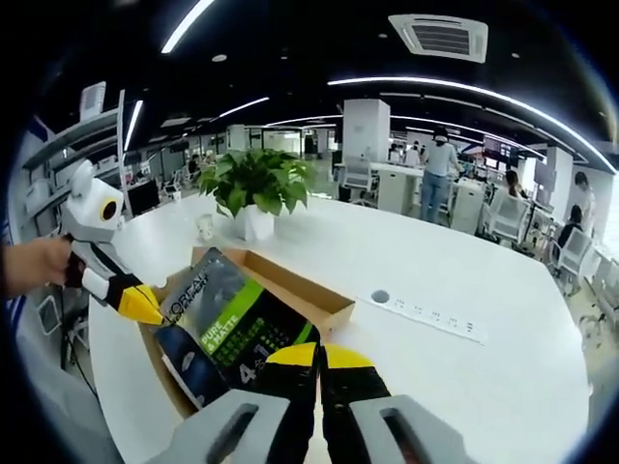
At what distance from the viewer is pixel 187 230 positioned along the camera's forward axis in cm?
76.1

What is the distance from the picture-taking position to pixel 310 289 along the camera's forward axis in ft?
1.268

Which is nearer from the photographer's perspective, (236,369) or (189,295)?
(236,369)

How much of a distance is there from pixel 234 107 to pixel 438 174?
5.319 meters

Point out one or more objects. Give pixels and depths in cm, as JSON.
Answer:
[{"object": "potted plant", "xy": [257, 188], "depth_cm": 55.1}, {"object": "box", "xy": [305, 295], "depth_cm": 39.3}, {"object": "small cup", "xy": [205, 227], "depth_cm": 65.5}, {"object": "pouch", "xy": [232, 324], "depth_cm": 14.3}, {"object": "table", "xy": [464, 271], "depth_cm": 48.8}, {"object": "socket strip", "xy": [430, 314], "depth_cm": 36.2}]

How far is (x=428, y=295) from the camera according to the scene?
41.3 centimetres

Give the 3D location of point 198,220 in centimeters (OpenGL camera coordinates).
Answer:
(-43.8, 10.1, -64.8)

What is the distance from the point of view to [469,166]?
392.5 centimetres

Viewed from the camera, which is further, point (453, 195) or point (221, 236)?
point (453, 195)

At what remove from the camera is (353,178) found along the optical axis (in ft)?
10.371

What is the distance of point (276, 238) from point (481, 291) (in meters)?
0.645

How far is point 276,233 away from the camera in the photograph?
70.9 cm

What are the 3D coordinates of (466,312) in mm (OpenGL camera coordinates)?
(326, -142, -350)

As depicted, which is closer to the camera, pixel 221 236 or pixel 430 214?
pixel 221 236

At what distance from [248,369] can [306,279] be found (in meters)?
0.271

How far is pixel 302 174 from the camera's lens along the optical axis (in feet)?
1.995

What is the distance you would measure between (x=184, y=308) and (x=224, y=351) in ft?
0.199

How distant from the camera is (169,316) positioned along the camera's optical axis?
150mm
